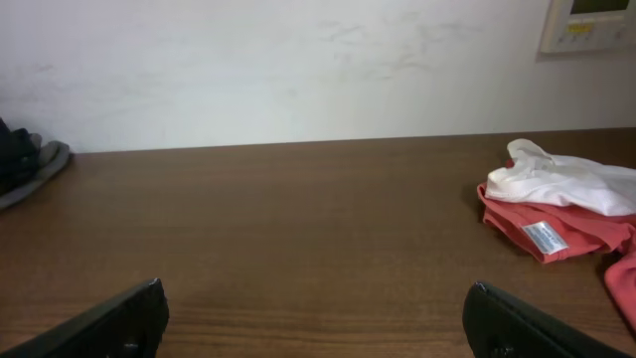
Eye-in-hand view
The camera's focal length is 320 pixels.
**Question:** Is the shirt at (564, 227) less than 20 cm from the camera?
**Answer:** No.

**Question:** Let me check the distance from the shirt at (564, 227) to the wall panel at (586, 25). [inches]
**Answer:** Somewhere around 14.9 in.

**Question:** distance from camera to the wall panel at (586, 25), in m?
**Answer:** Around 0.504 m.

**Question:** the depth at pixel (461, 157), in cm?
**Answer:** Estimated at 53.0 cm.

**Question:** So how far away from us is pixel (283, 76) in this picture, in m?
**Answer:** That's 0.570 m.

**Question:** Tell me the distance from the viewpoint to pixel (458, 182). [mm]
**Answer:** It's roughly 464 mm from the lens.

